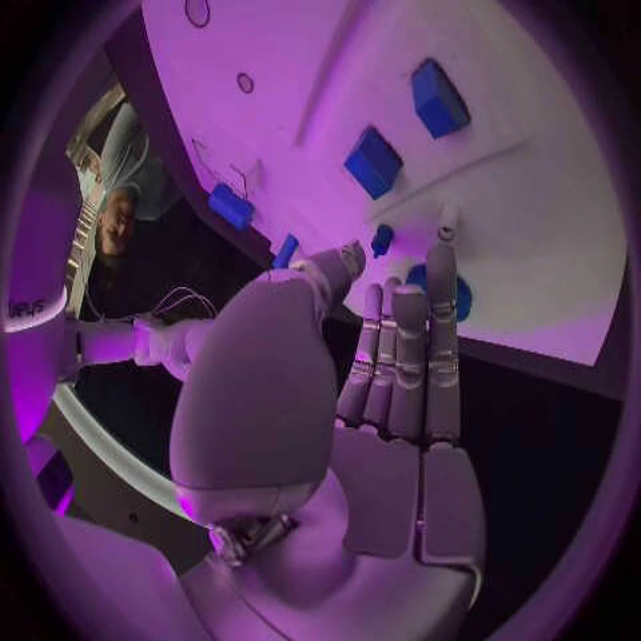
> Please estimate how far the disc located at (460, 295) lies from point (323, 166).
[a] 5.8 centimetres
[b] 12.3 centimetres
[b]
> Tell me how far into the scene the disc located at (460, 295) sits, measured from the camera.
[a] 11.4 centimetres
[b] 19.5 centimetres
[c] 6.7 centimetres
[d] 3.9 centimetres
[a]
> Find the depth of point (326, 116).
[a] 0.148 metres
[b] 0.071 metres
[b]
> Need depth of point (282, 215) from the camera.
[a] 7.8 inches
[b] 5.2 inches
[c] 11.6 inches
[a]
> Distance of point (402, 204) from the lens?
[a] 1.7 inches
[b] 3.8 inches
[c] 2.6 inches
[b]
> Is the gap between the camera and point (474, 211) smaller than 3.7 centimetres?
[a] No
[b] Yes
[a]
